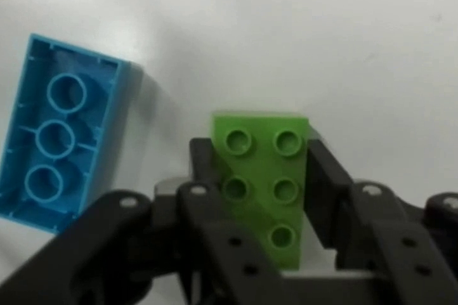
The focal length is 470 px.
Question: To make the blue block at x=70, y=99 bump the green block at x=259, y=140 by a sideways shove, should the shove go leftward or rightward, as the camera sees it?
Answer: Rightward

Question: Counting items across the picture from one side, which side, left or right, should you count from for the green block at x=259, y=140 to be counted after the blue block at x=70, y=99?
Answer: Left

